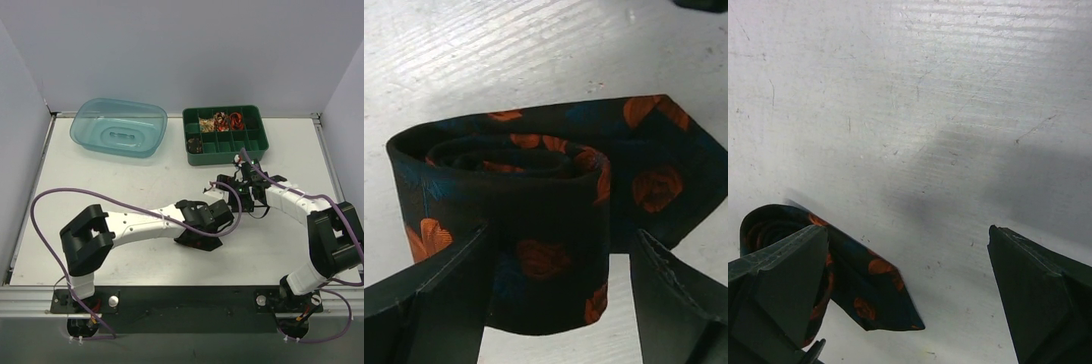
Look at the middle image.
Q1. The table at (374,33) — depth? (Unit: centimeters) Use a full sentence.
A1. The table at (374,33) is at a depth of 18.7 centimeters.

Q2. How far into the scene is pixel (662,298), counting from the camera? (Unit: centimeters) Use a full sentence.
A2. From the lens, pixel (662,298) is about 9.0 centimeters away.

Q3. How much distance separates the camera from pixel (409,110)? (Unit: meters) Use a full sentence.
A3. Looking through the camera, pixel (409,110) is about 0.196 meters away.

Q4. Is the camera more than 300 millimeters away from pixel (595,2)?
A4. No.

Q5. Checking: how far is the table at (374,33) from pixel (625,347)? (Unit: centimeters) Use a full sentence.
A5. The distance from the table at (374,33) to pixel (625,347) is 20.6 centimeters.

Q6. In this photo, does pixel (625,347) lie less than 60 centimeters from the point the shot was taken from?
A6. Yes.

